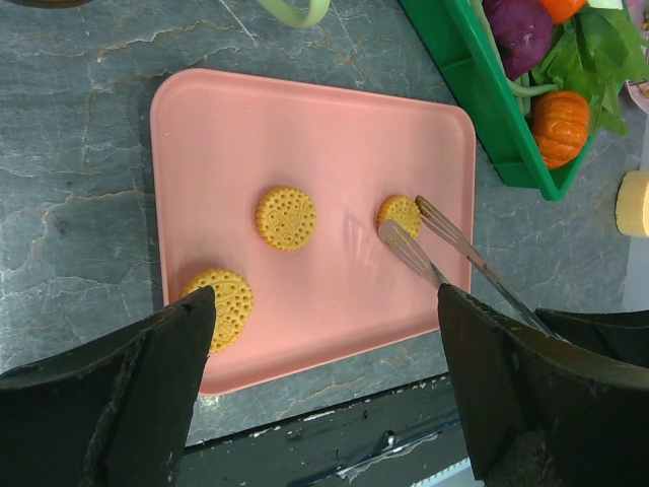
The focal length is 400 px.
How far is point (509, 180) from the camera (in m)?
0.443
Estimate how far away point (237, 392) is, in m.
0.303
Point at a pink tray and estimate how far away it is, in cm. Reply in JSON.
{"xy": [235, 136], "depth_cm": 27.6}
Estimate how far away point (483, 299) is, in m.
0.465
